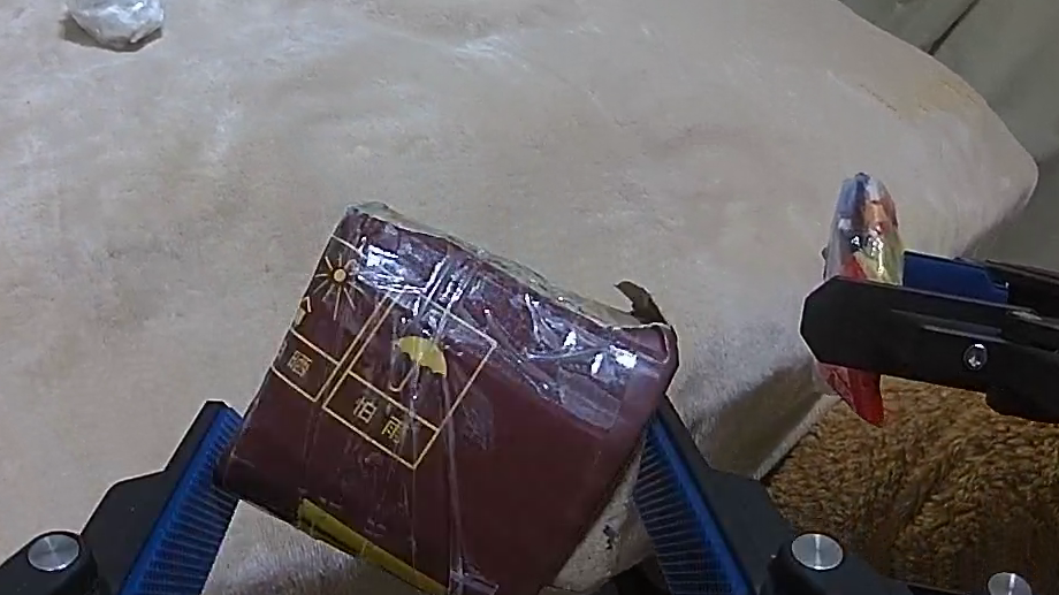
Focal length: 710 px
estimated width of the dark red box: 0.052 m
